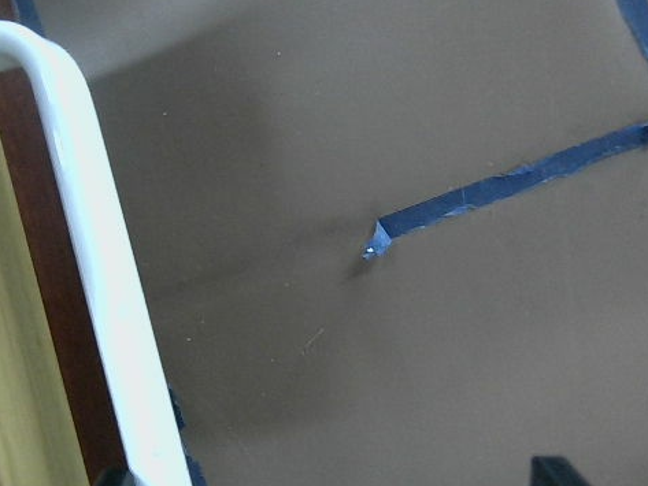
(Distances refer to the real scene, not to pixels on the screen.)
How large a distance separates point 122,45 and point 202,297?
0.399ft

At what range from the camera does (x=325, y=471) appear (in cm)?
27.5

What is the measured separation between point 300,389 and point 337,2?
16.5 cm

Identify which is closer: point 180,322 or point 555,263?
point 555,263

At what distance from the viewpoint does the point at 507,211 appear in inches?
9.97

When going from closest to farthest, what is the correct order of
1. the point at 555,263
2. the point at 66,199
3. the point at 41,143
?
1. the point at 66,199
2. the point at 41,143
3. the point at 555,263

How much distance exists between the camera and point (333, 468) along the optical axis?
0.27 meters

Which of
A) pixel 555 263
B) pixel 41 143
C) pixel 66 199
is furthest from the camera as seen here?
pixel 555 263

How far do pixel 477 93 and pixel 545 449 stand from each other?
14.3 cm

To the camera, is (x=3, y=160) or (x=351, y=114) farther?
(x=351, y=114)

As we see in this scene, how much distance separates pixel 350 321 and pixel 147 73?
144mm

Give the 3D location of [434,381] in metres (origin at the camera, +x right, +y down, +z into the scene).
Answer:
(0.045, 0.057, 0.262)

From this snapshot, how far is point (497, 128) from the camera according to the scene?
25.2cm

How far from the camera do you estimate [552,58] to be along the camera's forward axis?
0.25 metres

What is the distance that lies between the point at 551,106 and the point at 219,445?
20.1 cm

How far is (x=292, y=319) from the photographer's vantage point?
27.5 cm

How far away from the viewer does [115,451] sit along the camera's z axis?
6.01 inches

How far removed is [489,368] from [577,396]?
0.111 feet

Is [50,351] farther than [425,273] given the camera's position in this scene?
No

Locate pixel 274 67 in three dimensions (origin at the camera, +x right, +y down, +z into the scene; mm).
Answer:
(-21, -75, 271)

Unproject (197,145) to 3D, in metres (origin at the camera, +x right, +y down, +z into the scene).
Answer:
(-0.056, -0.044, 0.281)

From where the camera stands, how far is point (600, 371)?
0.816 feet

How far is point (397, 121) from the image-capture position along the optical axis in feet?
0.85
